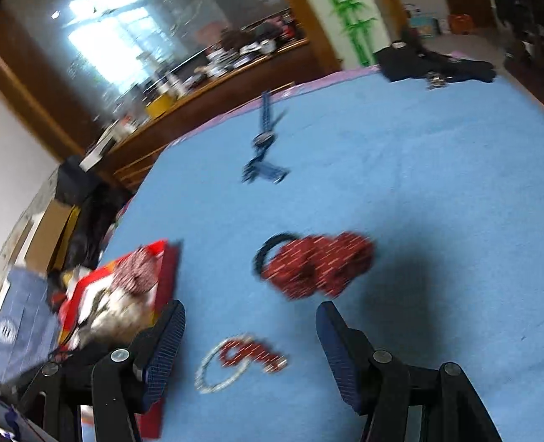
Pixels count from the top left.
Query: Give me the range from the camera to the surface at (x=385, y=133).
Result: 32.3 centimeters
Query: Give me the range from the camera to the surface at (x=303, y=195).
Result: 31.7 centimeters
Query: Give me the range from the camera to the surface at (x=422, y=127).
Result: 29.8 centimeters
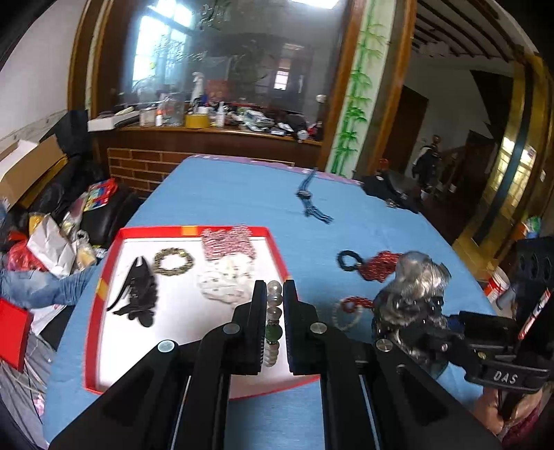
Query: Give me the range from the camera to the surface at (x=265, y=204).
Result: 50.0 centimeters
Query: Give me the range from the camera to the surface at (x=244, y=164).
Result: 68.2 centimeters
Query: Give me the range from the camera to the surface at (x=315, y=253).
Result: 39.2 centimeters
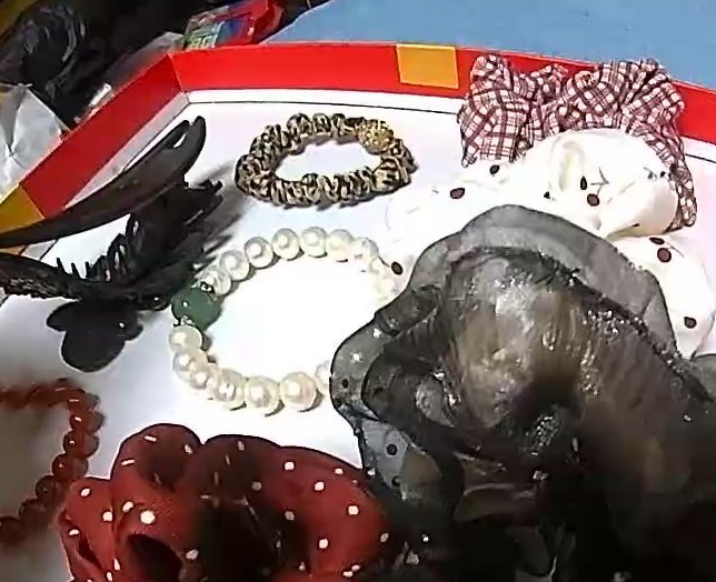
Query: Give me the range from the camera to the surface at (x=524, y=482).
Result: 10.2 centimeters
Query: Give me the range from the camera to the surface at (x=537, y=88).
Result: 22.3 centimeters
Query: Give me the range from the camera to the surface at (x=425, y=4).
Result: 40.1 centimeters
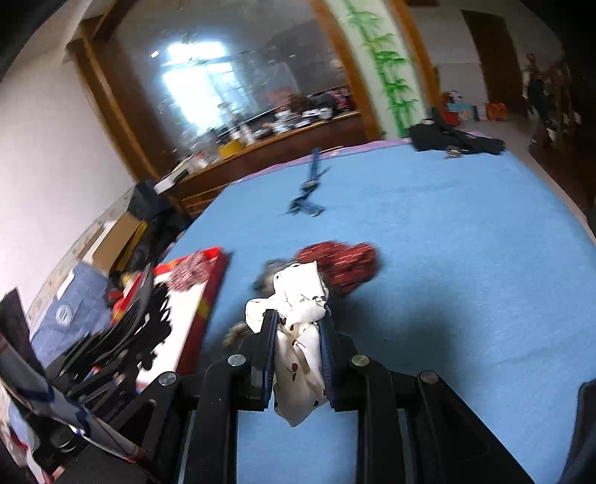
Query: Give me the range from the camera to the surface at (x=352, y=217).
Result: 35.3 centimeters
Query: Give me the range from the camera to the surface at (x=491, y=250).
Result: 19.6 centimeters
Query: Give me the range from the camera to the surface at (x=250, y=189).
Result: 64.8 centimeters
